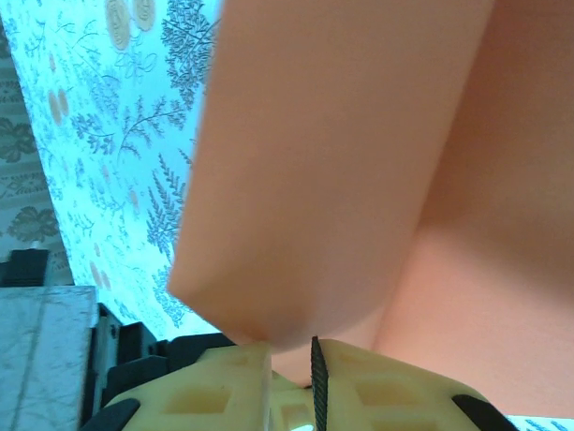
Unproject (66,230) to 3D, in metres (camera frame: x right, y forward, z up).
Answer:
(-0.317, 0.522, -0.021)

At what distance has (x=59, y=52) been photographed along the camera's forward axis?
1.118 feet

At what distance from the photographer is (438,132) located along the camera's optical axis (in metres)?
0.102

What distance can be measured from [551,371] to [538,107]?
0.243ft

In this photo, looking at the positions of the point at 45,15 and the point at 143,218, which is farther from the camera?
the point at 45,15

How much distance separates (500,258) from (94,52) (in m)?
0.307

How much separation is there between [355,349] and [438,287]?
0.054 m

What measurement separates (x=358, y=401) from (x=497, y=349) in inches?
2.98

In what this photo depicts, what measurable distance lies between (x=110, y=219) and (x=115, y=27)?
18.6cm

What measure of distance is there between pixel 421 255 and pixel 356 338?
0.038 m

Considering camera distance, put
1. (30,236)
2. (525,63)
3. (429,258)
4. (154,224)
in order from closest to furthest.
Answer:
1. (525,63)
2. (429,258)
3. (154,224)
4. (30,236)

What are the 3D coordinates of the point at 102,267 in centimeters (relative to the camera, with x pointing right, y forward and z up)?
(-21.9, 43.2, -6.2)

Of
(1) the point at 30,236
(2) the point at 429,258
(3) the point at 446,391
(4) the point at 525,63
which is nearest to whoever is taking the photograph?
(3) the point at 446,391

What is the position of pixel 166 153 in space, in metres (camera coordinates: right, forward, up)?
(-0.078, 0.238, 0.040)

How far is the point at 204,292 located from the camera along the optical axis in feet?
0.285

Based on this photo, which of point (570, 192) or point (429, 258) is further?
point (429, 258)

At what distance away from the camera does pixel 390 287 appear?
13.2 cm

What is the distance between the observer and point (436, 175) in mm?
113

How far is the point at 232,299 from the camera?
0.089 m

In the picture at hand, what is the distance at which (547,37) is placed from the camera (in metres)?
0.085

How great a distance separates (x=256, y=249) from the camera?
0.280ft

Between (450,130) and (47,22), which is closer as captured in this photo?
(450,130)

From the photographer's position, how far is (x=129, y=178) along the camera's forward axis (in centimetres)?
29.5
